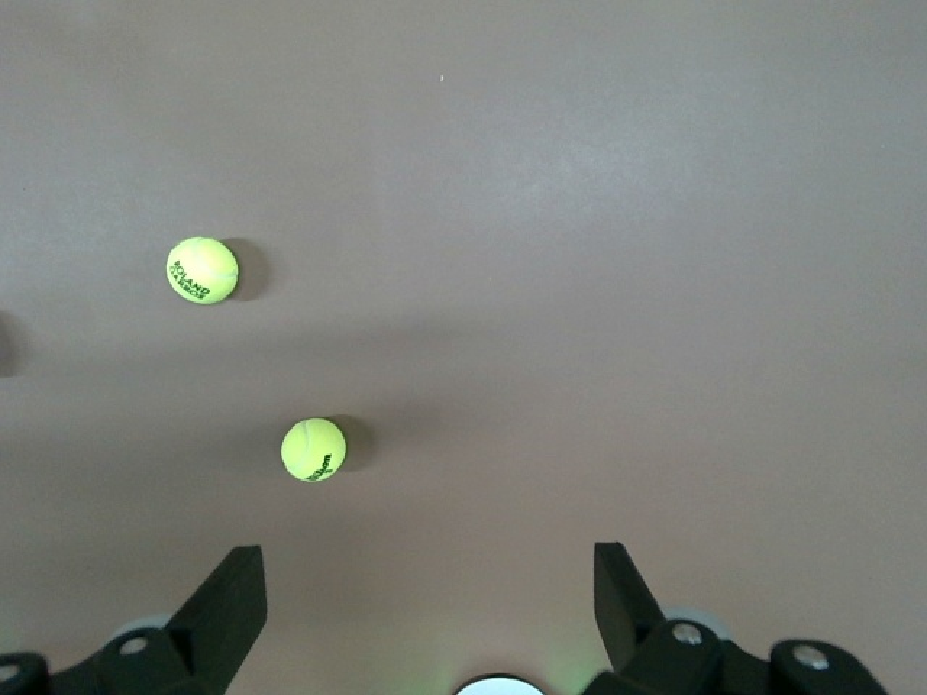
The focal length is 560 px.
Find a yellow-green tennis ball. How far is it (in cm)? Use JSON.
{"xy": [200, 264], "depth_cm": 55.4}
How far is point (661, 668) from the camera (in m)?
0.095
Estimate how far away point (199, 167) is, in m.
0.592
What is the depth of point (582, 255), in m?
0.598
